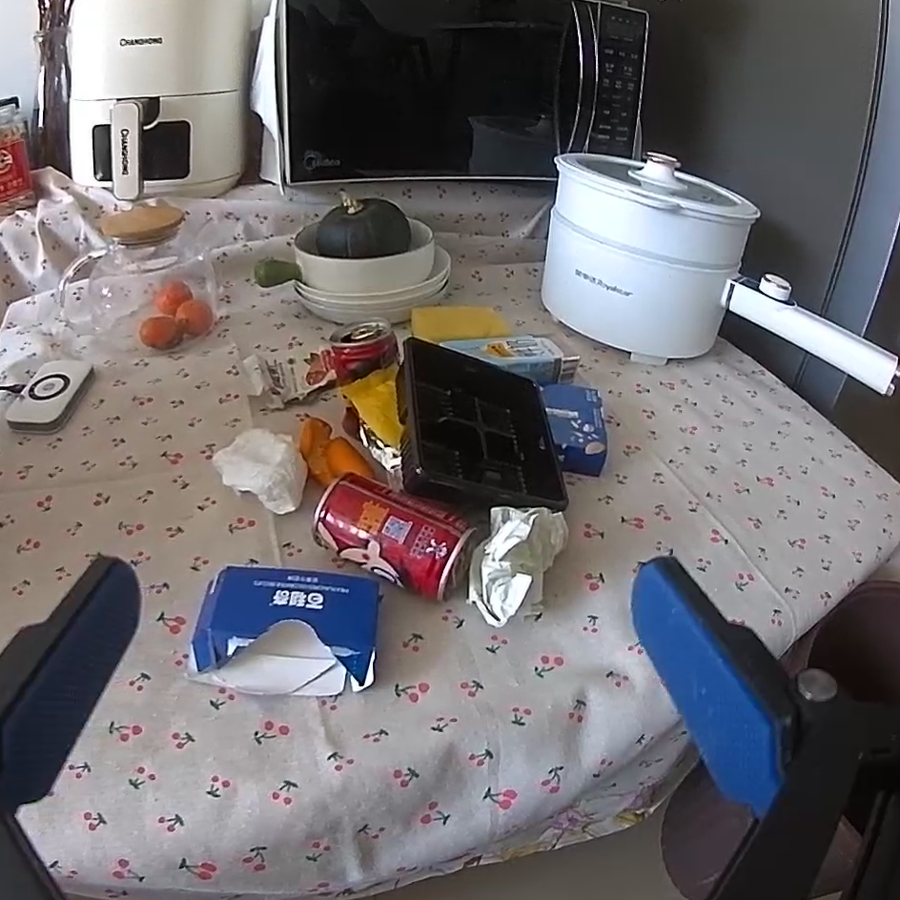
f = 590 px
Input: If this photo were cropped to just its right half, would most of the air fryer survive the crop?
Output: no
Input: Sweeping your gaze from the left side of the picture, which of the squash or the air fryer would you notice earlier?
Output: the air fryer
